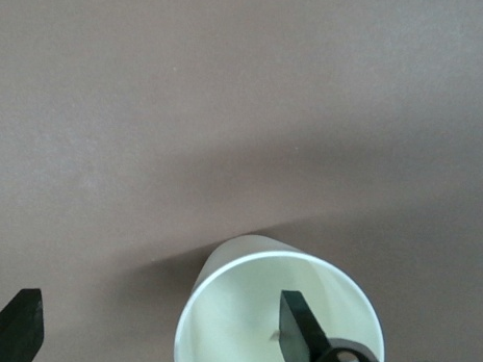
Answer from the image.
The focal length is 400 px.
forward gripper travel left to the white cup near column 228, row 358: 3 centimetres
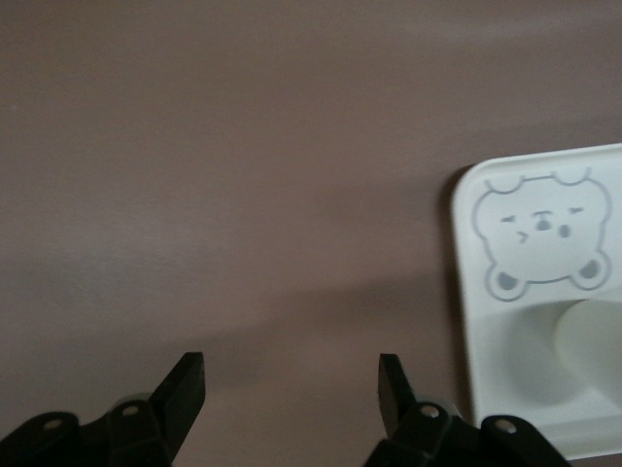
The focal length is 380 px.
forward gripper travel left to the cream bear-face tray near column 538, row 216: 12 centimetres
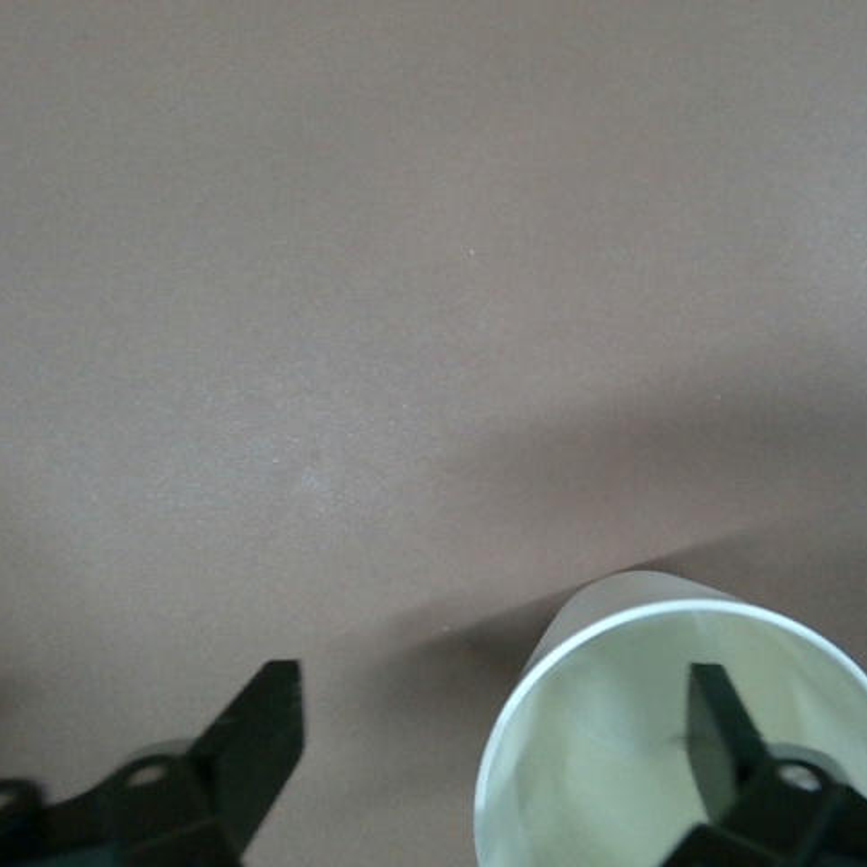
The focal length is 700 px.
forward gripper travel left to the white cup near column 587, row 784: 2 centimetres
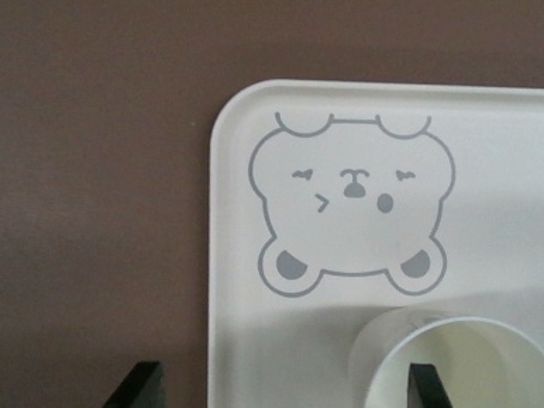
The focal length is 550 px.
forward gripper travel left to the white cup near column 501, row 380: 9 centimetres
